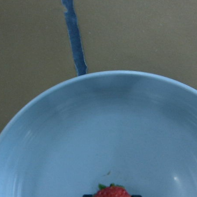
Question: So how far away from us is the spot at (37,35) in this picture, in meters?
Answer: 0.165 m.

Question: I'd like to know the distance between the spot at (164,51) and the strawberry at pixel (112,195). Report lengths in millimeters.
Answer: 112 mm.

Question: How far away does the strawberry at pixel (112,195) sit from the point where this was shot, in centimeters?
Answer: 13.5 cm.

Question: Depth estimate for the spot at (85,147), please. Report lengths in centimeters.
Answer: 15.5 cm.

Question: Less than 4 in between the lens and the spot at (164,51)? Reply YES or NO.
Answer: NO.

